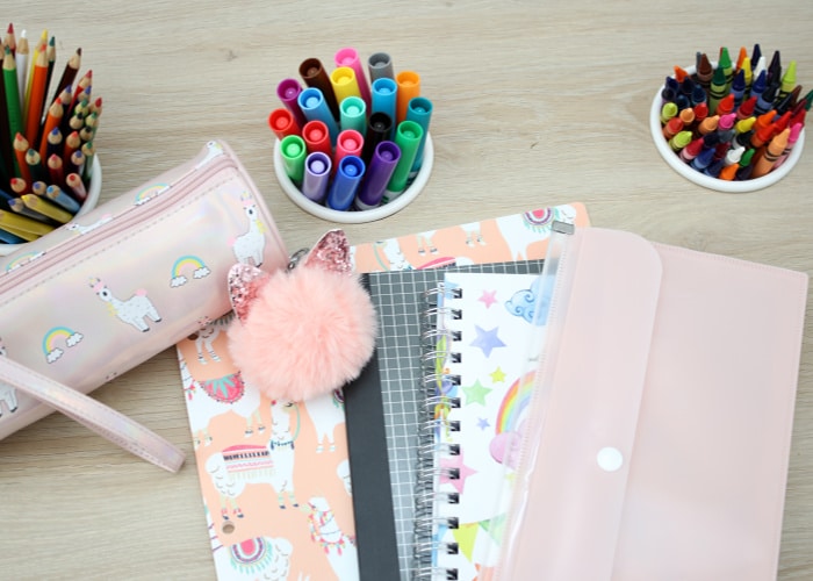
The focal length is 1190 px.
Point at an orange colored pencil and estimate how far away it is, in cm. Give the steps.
Pixel: (36, 97)
Edges: (29, 142), (43, 47)
Apparent size = sqrt((43 - 29)^2 + (142 - 47)^2) = 96 px
Physical size ≈ 5.4 cm
Distance from the camera = focal length * physical size / apparent size = 1190 * 5.4 / 96 = 66.9 cm
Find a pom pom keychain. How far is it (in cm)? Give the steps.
Pixel: (302, 322)
Edges: (261, 391), (346, 237)
Apparent size = sqrt((346 - 261)^2 + (391 - 237)^2) = 176 px
Physical size ≈ 9.8 cm
Distance from the camera = focal length * physical size / apparent size = 1190 * 9.8 / 176 = 66.3 cm
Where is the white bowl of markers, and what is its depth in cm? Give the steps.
Pixel: (352, 140)
Edges: (340, 51), (364, 221)
Apparent size = sqrt((364 - 340)^2 + (221 - 51)^2) = 172 px
Physical size ≈ 10.1 cm
Distance from the camera = focal length * physical size / apparent size = 1190 * 10.1 / 172 = 69.9 cm
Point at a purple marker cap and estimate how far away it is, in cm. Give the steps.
Pixel: (378, 176)
Edges: (362, 209), (393, 142)
Apparent size = sqrt((393 - 362)^2 + (209 - 142)^2) = 74 px
Physical size ≈ 4.4 cm
Distance from the camera = focal length * physical size / apparent size = 1190 * 4.4 / 74 = 70.8 cm
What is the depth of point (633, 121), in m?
0.78
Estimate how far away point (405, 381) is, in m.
0.70
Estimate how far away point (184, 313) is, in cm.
67.5
